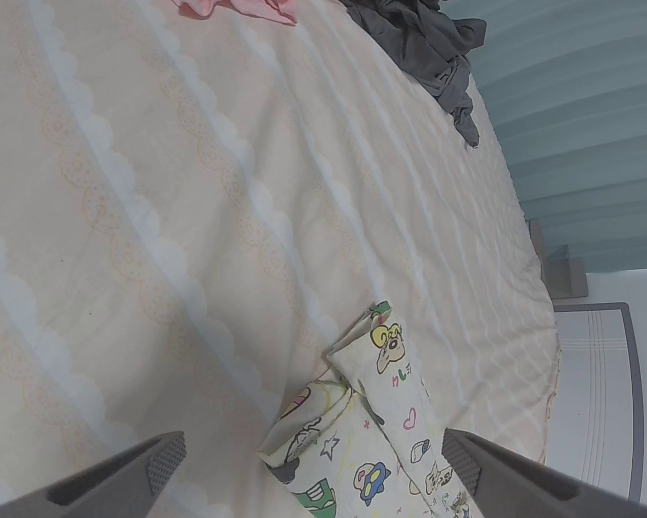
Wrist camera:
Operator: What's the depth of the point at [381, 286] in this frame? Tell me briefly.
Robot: 259 mm or so.
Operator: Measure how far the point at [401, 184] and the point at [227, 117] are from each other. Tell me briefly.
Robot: Looks like 211 mm.
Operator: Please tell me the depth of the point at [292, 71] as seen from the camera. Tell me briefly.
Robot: 232 mm, roughly.
